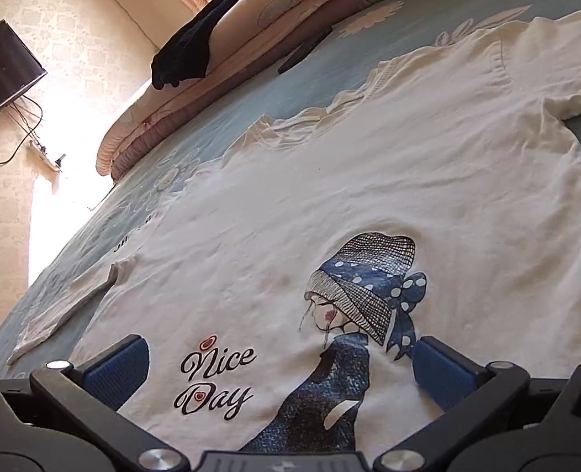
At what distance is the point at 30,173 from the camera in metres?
1.686

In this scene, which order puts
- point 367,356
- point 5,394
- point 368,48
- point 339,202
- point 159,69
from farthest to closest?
point 159,69, point 368,48, point 339,202, point 367,356, point 5,394

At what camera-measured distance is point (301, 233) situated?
10.82 inches

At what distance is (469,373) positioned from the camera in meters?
0.095

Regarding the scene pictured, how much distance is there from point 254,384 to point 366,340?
0.064 metres

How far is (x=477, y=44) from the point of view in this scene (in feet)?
1.001

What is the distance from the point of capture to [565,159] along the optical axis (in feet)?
0.519

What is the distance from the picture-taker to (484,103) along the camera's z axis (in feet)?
0.796

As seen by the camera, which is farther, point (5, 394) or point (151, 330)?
point (151, 330)

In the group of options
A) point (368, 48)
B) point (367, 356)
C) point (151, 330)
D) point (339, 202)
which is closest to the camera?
point (367, 356)

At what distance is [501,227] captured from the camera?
0.165 metres

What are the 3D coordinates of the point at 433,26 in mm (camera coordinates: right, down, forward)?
(174, -255, 433)

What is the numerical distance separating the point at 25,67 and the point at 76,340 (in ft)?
6.189

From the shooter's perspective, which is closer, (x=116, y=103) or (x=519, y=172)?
(x=519, y=172)

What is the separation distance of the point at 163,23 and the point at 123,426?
3.032m

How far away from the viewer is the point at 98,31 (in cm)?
216.9

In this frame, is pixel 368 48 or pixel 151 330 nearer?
pixel 151 330

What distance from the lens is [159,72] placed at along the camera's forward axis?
3.402 feet

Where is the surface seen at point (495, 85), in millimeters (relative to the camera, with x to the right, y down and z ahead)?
(141, -104, 245)

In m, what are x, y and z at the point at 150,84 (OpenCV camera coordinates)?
(-0.430, -0.471, 1.162)

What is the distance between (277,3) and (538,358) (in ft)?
3.258

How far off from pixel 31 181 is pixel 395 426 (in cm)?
203.7

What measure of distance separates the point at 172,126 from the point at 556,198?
124.3 centimetres
